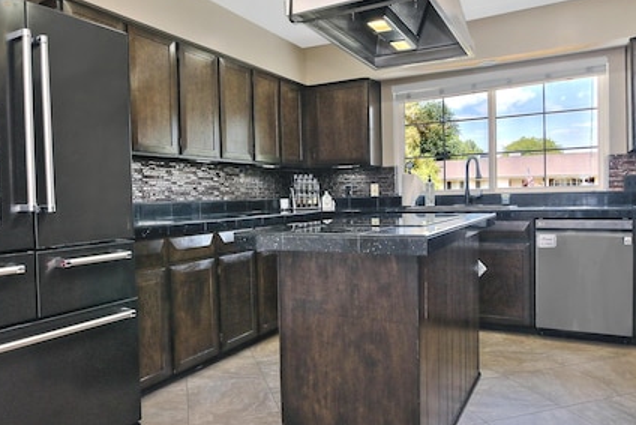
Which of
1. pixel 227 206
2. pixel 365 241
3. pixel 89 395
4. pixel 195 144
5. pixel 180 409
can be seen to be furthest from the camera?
pixel 227 206

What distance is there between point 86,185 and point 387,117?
346cm

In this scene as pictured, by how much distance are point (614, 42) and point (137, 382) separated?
404 centimetres

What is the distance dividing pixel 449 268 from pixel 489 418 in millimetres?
808

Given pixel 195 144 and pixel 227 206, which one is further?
pixel 227 206

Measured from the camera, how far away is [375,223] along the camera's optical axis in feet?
7.90

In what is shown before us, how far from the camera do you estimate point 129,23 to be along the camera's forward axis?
3.05m

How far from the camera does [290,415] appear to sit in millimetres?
2082

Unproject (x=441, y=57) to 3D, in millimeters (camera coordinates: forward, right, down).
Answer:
(2727, 679, -850)

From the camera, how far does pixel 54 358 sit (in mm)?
1931

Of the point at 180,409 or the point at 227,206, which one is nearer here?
the point at 180,409

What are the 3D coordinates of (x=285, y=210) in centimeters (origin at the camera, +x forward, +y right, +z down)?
(487, -32, -2)

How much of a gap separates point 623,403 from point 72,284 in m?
2.67

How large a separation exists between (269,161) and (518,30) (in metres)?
2.35

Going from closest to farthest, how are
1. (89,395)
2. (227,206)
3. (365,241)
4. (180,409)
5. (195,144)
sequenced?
1. (365,241)
2. (89,395)
3. (180,409)
4. (195,144)
5. (227,206)

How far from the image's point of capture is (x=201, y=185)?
4050 mm

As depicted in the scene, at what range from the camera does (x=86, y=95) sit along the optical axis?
2.07 metres

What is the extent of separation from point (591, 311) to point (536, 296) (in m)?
0.37

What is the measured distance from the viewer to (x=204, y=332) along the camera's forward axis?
122 inches

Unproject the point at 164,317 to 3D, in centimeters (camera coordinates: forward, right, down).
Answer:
(281, -87, 59)

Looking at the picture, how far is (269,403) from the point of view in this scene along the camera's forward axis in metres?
2.62

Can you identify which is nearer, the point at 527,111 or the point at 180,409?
the point at 180,409

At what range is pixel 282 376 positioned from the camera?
2.09 metres
